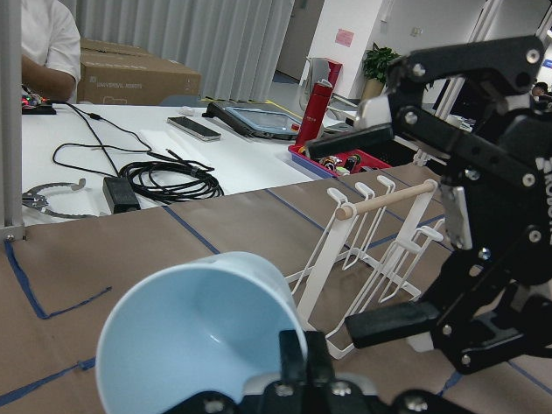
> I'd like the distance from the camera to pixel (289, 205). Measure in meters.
Looks like 0.814 m.
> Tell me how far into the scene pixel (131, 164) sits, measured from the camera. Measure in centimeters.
I'd say 91.1 cm.
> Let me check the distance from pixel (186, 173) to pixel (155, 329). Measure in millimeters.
824 mm or so.
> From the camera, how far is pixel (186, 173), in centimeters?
Pixel (186, 173) sits about 97.4 cm away.
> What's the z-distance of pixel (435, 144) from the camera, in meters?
About 0.183 m.
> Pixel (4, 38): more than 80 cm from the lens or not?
No.
